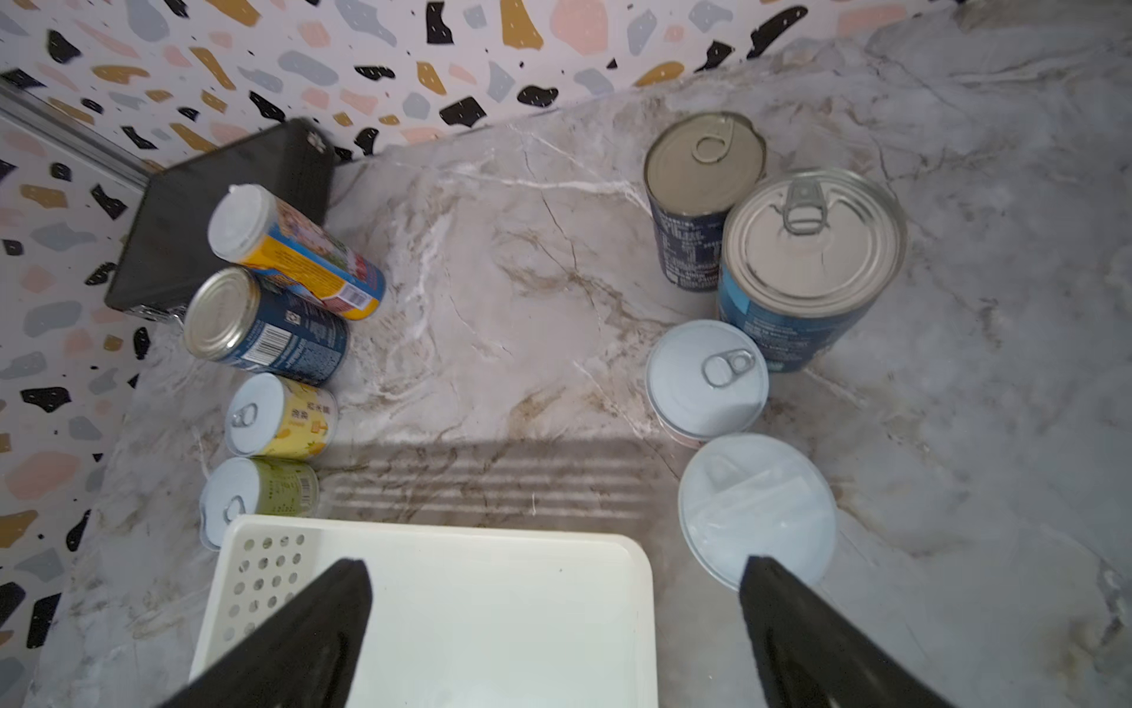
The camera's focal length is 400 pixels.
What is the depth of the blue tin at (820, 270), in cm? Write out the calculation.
True size ~ 8.6 cm
Edge pixels: (747, 195), (863, 315)
Apparent size = sqrt((863 - 747)**2 + (315 - 195)**2) = 167 px
Depth = focal length * true size / apparent size = 400 * 8.6 / 167 = 20.6 cm
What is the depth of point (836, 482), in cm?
26.8
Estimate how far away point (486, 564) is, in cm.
32.6
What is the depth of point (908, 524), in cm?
25.1
